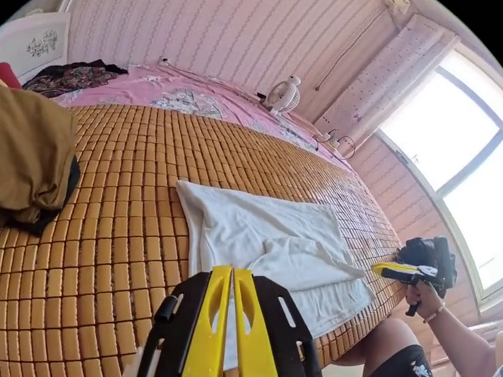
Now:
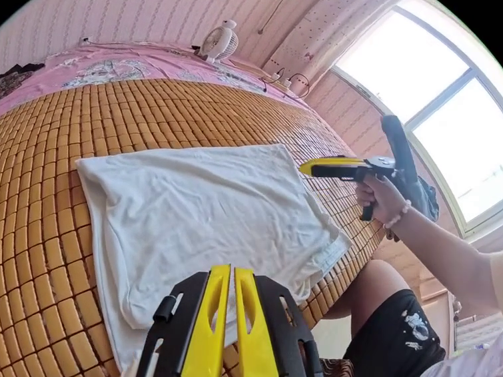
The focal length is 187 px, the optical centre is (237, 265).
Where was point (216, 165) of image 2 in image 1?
[281, 215]
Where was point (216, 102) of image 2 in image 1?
[280, 157]
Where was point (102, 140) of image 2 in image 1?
[195, 169]
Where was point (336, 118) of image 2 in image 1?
[374, 181]
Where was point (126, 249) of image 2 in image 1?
[216, 264]
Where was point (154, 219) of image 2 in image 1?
[237, 247]
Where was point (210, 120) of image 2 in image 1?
[275, 174]
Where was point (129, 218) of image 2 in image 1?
[220, 241]
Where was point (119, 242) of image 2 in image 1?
[213, 257]
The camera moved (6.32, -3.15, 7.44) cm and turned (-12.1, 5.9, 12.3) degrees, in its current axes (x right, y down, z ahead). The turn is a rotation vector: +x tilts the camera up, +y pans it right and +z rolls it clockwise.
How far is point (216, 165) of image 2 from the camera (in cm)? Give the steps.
Same point in image 1: (281, 215)
Lens distortion: too large to triangulate
Depth ≈ 31.9 cm
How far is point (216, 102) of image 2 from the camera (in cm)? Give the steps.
Same point in image 1: (280, 157)
Lens distortion: too large to triangulate
Depth ≈ 43.9 cm
